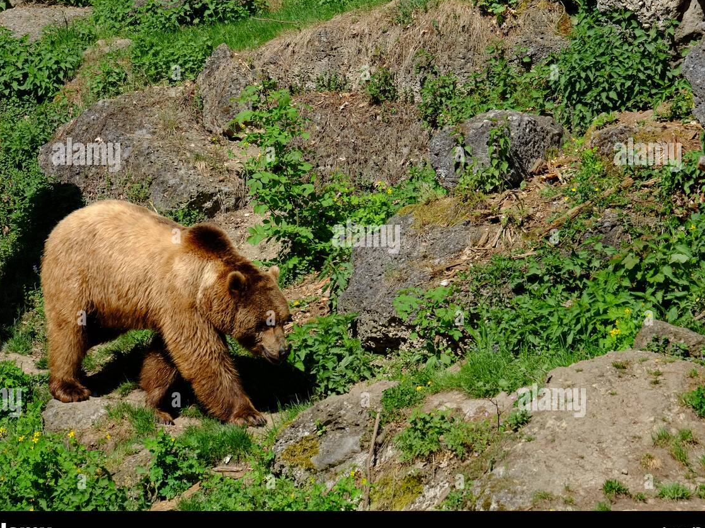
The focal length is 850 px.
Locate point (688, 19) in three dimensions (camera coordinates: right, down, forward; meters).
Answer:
(4.22, -3.08, 10.62)

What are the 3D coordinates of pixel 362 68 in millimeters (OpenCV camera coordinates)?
(160, -3086, 13421)

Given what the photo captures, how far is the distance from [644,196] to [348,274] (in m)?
3.41

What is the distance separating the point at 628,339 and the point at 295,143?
6786 millimetres

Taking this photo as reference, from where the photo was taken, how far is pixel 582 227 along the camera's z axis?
28.8 ft

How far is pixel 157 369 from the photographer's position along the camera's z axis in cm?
922

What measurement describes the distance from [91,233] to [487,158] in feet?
14.9

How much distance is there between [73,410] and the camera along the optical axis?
9.11 m

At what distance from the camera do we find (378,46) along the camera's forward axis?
43.9 ft

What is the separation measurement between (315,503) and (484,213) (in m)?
4.37

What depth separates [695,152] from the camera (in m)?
9.03

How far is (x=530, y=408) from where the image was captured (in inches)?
266

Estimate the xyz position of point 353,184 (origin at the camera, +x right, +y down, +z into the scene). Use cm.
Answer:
(2, -113, 1213)

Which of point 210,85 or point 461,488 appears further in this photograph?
point 210,85

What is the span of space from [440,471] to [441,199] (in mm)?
4112

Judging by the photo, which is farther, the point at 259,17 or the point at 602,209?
the point at 259,17

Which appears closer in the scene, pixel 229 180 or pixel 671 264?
pixel 671 264

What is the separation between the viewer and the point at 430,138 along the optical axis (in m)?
12.2

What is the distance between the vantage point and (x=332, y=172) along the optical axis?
1231 cm

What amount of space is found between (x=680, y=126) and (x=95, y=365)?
7456mm

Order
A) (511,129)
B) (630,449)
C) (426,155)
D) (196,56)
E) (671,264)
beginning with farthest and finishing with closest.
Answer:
1. (196,56)
2. (426,155)
3. (511,129)
4. (671,264)
5. (630,449)

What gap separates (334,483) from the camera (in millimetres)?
7041

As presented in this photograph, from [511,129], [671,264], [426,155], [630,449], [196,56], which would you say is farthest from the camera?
[196,56]
